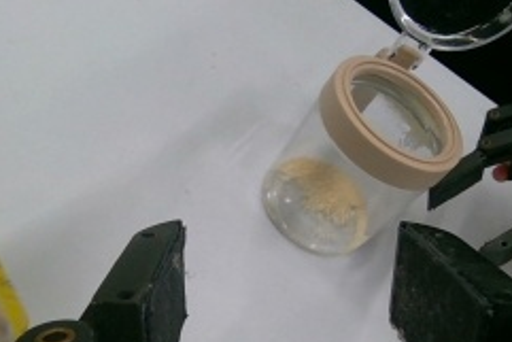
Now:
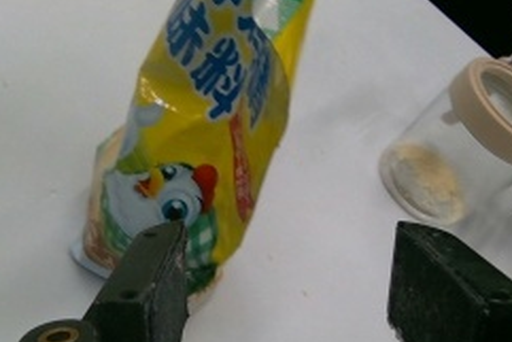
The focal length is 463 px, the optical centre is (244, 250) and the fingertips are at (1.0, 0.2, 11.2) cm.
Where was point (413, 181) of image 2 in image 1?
[302, 206]
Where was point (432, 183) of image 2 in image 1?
[327, 203]
